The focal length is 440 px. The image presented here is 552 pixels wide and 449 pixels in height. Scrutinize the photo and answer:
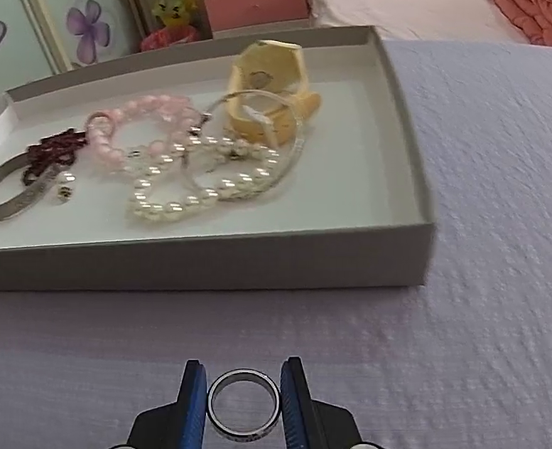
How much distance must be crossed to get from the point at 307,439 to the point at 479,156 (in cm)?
19.5

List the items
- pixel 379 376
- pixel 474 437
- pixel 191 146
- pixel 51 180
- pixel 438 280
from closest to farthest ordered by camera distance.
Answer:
pixel 474 437 < pixel 379 376 < pixel 438 280 < pixel 191 146 < pixel 51 180

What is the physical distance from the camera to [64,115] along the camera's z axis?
0.331 m

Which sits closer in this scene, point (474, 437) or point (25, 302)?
point (474, 437)

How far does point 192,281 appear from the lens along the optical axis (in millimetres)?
176

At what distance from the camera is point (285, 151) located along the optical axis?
24.1cm

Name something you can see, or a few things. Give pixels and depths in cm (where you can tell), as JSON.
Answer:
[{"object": "silver cuff", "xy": [20, 199], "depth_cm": 24.6}, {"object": "silver ring", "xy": [243, 416]}, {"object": "pink bead bracelet", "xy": [139, 121]}, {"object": "pearl bracelet", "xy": [202, 185]}, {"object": "yellow watch", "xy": [270, 85]}, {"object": "pink nightstand", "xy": [256, 3], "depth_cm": 172.2}]

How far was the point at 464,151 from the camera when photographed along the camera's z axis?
22.8 cm

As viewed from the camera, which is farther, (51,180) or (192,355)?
(51,180)

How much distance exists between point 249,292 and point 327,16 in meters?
1.292

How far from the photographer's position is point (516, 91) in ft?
0.891

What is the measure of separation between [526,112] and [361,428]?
9.08 inches

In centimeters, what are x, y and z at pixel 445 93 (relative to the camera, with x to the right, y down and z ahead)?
(11.5, -9.0, 27.5)

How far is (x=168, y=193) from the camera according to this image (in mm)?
234

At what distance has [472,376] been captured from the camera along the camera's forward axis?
0.139 metres

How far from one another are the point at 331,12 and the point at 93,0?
104.9 centimetres

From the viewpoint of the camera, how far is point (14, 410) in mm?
151

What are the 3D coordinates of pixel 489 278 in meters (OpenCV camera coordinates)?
(0.090, 0.021, 0.167)
